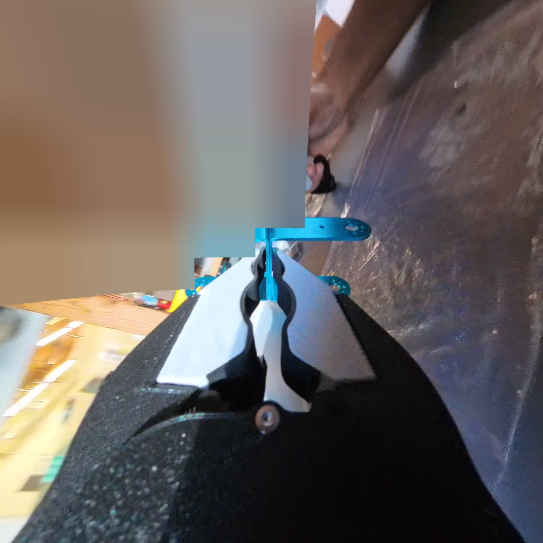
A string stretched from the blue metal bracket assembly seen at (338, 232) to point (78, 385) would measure 503.3 cm.
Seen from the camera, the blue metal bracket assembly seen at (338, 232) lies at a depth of 14.0 cm.
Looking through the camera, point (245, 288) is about 9.7 cm away.
